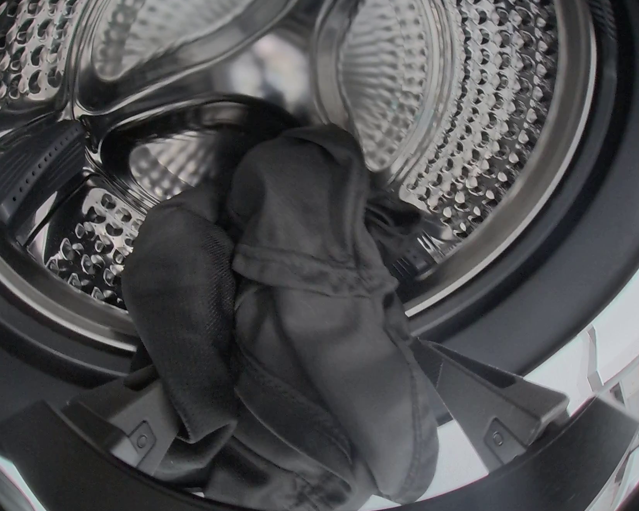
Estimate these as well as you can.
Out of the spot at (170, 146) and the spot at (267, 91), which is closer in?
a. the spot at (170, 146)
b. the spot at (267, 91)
b. the spot at (267, 91)
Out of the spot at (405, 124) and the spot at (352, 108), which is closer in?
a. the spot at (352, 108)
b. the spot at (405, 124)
a. the spot at (352, 108)
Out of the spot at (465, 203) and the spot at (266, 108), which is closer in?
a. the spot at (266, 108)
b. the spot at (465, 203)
a. the spot at (266, 108)
